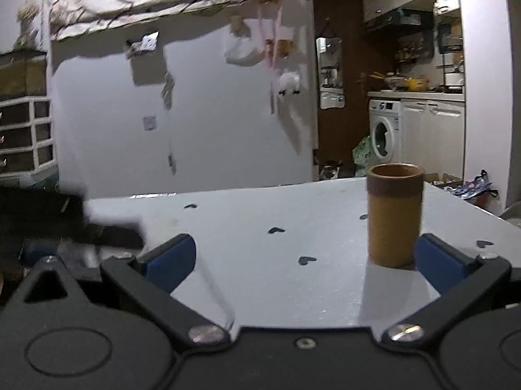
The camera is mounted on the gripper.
**Question:** Determine the physical width of the brown cylinder cup. No need to be exact. Answer in a sentence.
**Answer:** The brown cylinder cup is roughly 7 cm across.

**Question:** what length is the brown cylinder cup
No need to be exact. Answer in a sentence.
**Answer:** The span of the brown cylinder cup along its longest direction is 14 cm.

